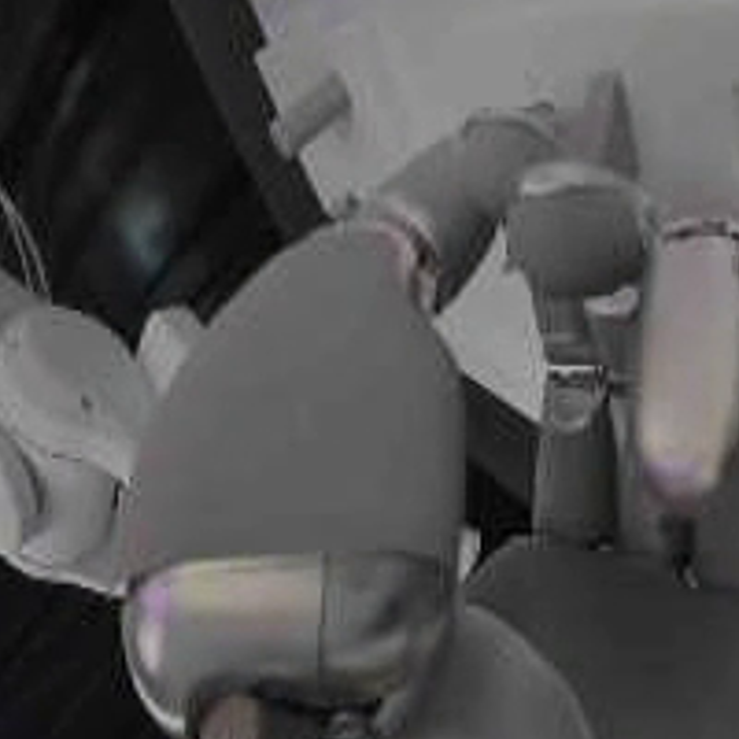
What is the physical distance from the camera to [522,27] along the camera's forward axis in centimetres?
11.8

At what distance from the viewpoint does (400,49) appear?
0.181 meters

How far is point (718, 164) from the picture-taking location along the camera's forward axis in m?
0.089

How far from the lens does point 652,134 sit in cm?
10.1

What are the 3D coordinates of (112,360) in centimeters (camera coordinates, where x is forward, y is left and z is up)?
(24.8, 13.1, 0.0)

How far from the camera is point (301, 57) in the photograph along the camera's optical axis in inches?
9.88

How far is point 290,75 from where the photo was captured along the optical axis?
0.897ft

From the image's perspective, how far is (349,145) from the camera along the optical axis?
0.249m

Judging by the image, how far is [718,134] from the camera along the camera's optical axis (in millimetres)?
86

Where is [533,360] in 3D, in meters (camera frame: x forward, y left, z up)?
(0.252, -0.084, 0.003)

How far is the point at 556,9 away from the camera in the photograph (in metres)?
0.106
